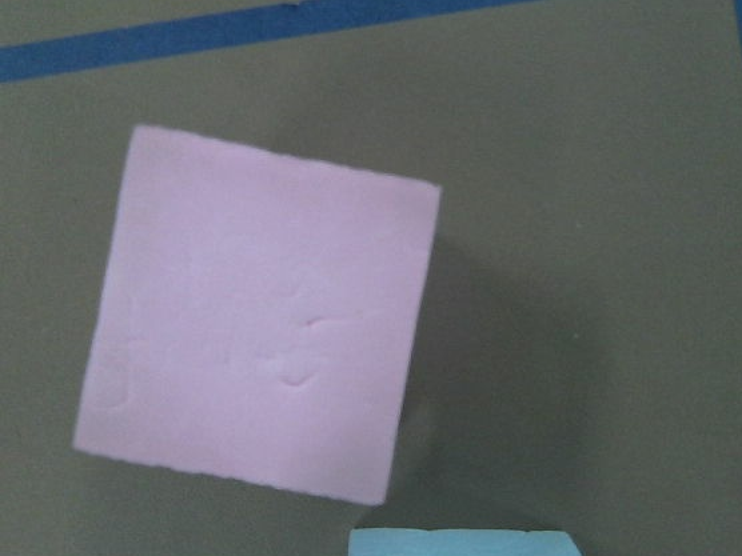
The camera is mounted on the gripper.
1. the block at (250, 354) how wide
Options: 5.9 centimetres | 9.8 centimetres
5.9 centimetres
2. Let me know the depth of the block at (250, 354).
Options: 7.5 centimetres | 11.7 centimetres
11.7 centimetres
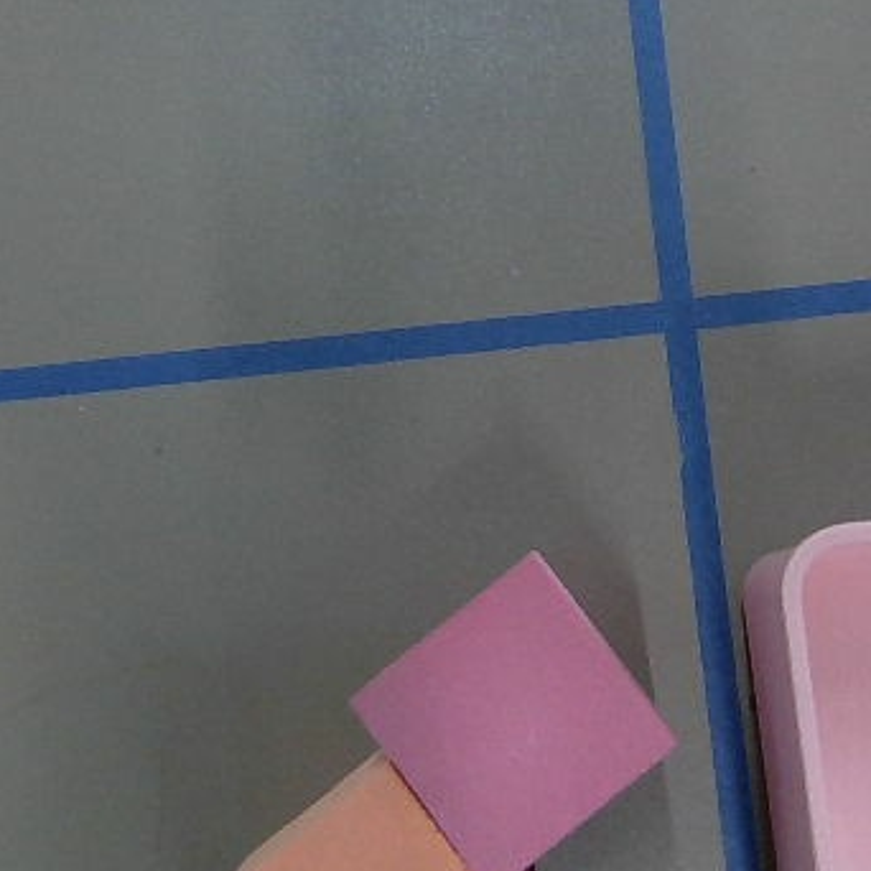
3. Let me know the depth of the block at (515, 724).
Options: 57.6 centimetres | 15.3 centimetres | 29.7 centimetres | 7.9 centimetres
29.7 centimetres
